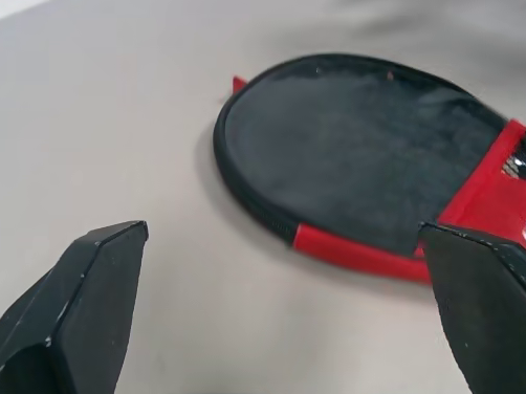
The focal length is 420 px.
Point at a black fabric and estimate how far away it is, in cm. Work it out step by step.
Position in the image: (358, 146)
Edge pixels: (225, 105), (464, 180)
Size in pixels = √((464 − 225)² + (180 − 105)²) = 250 px
Real size ≈ 14.6 cm
Depth = focal length × real size ÷ size in pixels = 420 × 14.6 ÷ 250 = 24.5 cm
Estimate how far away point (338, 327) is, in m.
0.172
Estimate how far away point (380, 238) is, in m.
0.192
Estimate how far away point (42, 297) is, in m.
0.065
